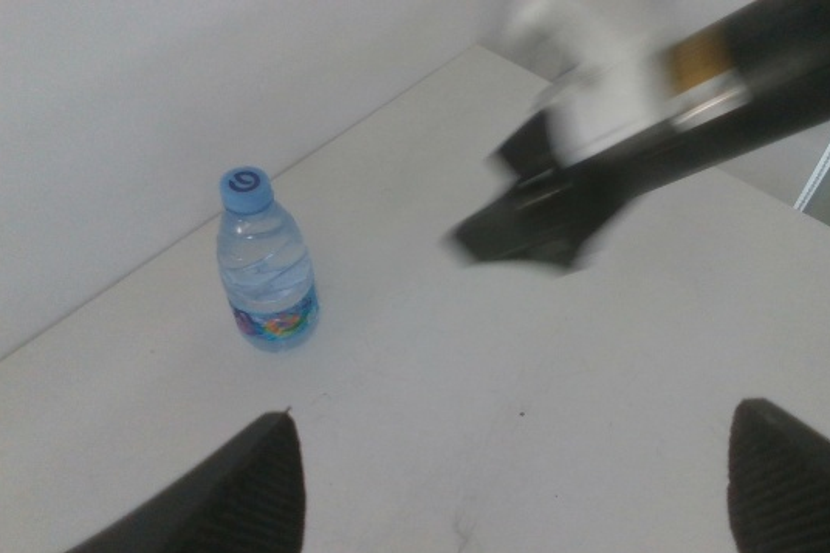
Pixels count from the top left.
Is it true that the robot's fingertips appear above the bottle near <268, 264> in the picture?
No.

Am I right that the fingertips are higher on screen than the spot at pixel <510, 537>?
Yes.

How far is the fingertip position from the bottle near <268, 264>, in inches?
Around 15.9 in.

